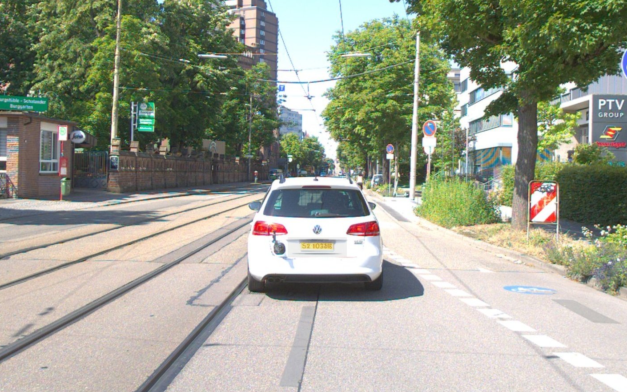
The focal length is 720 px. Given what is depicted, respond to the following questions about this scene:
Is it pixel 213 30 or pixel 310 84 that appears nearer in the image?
pixel 310 84

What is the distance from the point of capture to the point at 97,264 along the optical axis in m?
11.8

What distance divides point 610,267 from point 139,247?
8.67 metres

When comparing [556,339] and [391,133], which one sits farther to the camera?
[391,133]

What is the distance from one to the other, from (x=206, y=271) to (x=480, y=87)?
530 inches

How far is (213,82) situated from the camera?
65.6 m

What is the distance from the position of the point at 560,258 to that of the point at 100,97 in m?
36.7

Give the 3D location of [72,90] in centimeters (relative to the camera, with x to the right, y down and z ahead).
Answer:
(-1736, -721, 5152)

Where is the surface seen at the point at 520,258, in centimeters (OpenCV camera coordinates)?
(399, 114, 1393)

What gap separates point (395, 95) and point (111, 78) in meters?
18.9

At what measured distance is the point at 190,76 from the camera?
2525 inches

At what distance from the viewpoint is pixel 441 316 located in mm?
7841

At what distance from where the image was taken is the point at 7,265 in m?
11.5

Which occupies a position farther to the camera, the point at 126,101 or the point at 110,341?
the point at 126,101

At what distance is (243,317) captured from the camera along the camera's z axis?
7750 millimetres

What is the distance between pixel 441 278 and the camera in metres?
10.7

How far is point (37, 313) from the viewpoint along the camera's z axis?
25.4 ft

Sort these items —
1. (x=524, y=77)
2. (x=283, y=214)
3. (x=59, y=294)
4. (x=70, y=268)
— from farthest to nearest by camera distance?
(x=524, y=77), (x=70, y=268), (x=59, y=294), (x=283, y=214)

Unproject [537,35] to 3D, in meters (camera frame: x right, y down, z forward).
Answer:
(3.50, -2.38, 11.09)

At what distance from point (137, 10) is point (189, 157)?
54.1 ft

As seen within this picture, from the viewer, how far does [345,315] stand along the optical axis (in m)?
7.83

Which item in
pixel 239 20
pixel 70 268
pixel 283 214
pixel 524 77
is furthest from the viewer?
pixel 239 20

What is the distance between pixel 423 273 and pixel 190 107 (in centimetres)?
5628
